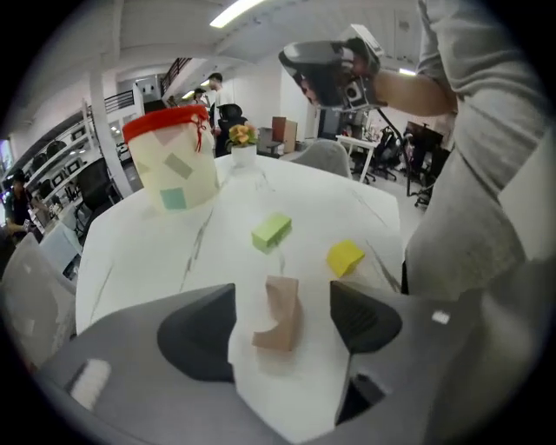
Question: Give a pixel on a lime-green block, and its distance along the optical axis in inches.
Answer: <271, 231>, 7 inches

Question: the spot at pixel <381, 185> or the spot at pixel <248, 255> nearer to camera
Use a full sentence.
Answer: Depth-wise, of the spot at pixel <381, 185> and the spot at pixel <248, 255>, the nearer is the spot at pixel <248, 255>.

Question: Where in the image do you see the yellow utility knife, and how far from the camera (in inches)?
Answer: I don't see any yellow utility knife in this image.

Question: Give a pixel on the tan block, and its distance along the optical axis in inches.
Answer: <279, 312>, 4 inches

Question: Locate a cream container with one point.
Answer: <170, 162>

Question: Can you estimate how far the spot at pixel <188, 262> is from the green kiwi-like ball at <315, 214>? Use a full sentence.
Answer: I'd need a view that shows the green kiwi-like ball, and this one doesn't.

